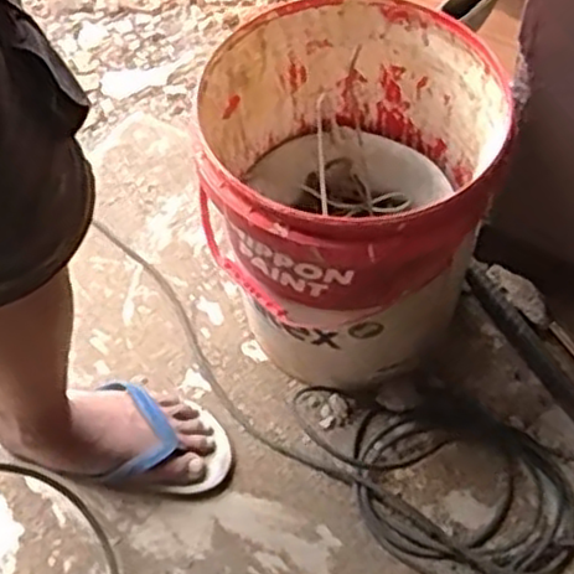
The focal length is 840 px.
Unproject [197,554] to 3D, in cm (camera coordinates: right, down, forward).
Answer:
(-9.4, 28.5, 95.4)

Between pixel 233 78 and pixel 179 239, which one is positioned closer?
pixel 233 78

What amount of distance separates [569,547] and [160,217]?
0.67m

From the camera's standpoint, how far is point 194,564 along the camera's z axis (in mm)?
949

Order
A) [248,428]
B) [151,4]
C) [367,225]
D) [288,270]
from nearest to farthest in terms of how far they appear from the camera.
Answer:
1. [367,225]
2. [288,270]
3. [248,428]
4. [151,4]

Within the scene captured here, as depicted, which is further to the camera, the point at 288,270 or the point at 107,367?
the point at 107,367

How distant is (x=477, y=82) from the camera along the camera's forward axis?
2.773 feet

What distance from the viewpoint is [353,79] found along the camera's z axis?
960mm

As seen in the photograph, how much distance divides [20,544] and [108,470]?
127 mm

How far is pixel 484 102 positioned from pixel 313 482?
467mm

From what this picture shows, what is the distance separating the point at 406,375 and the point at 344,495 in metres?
0.16

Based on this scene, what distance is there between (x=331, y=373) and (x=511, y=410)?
0.22 metres

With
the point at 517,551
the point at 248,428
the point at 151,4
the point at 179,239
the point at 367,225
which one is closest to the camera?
the point at 367,225

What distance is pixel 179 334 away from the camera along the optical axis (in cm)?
109.6

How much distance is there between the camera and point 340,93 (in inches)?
38.42

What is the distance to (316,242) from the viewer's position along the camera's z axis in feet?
2.39

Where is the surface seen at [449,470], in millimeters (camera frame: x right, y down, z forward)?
(188, 208, 982)

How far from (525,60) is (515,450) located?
1.482 ft

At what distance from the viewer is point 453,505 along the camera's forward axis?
961 mm

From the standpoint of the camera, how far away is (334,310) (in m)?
0.85

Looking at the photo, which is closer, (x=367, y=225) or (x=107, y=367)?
(x=367, y=225)

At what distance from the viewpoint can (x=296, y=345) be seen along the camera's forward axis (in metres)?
1.00

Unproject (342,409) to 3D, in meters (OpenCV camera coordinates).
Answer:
(0.068, 0.144, 1.020)
